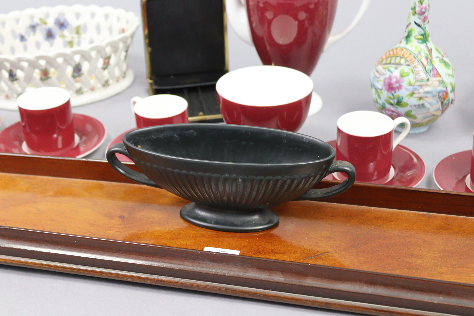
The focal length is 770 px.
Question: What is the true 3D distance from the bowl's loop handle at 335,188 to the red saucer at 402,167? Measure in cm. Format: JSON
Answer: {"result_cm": 16.8}

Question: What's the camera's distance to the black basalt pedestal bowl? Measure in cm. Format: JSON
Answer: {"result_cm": 74.4}

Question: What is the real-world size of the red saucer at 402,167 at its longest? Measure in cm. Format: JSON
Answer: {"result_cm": 12.1}

